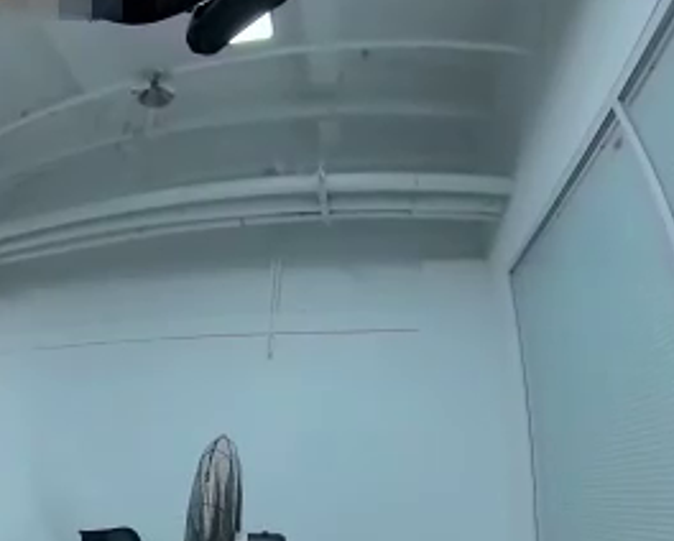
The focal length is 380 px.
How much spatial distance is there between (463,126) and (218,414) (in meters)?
2.541

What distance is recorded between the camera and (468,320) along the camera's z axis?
2.307m

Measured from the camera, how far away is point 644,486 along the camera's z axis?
2.783ft

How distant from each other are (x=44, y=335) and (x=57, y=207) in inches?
40.92

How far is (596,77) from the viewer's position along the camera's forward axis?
1.314 metres

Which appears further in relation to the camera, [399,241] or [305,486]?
[399,241]

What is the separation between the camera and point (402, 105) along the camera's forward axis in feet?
8.258

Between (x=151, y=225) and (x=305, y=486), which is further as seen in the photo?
(x=151, y=225)

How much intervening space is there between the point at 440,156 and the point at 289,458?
221.8 centimetres

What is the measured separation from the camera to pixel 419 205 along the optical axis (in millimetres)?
2307

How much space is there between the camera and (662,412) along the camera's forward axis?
2.826ft

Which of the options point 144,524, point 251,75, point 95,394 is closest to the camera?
point 144,524

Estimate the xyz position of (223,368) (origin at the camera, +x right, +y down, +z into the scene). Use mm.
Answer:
(-701, 577, 2251)

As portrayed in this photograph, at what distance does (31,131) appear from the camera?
9.040ft

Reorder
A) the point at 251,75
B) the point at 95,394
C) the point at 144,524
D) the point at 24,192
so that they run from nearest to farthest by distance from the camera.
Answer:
the point at 144,524 < the point at 95,394 < the point at 251,75 < the point at 24,192

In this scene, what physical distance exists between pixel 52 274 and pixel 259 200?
199.9 centimetres

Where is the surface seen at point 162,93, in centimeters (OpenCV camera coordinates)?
(-80.7, -87.4, 178.1)

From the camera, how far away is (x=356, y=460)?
1867 mm

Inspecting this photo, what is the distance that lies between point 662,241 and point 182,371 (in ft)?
7.979

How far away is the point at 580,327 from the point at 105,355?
276.2 centimetres

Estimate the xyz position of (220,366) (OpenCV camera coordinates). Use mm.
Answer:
(-719, 563, 2263)

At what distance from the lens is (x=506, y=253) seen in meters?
2.226
